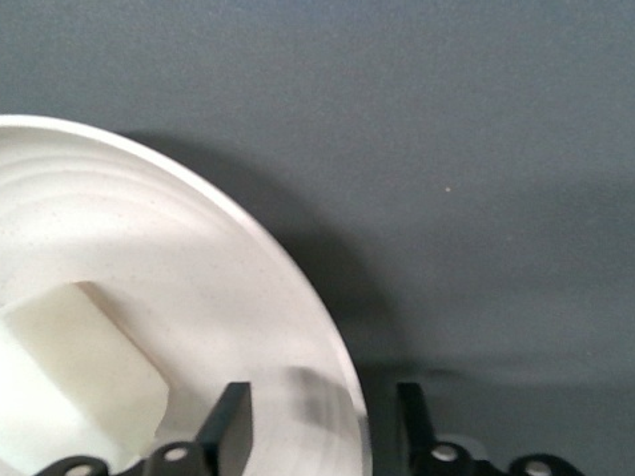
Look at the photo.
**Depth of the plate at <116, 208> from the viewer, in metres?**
The distance between the lens and the plate at <116, 208> is 0.168 metres.

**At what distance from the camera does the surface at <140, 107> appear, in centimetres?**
In this image, the depth of the surface at <140, 107> is roughly 16.6 centimetres.

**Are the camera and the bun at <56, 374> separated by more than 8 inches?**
no

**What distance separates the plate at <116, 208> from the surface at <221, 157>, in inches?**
Straight-line distance, the plate at <116, 208> to the surface at <221, 157>: 1.5 inches.

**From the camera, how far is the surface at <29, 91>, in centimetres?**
The distance from the camera to the surface at <29, 91> is 17.4 centimetres.

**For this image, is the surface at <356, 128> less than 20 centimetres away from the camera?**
yes

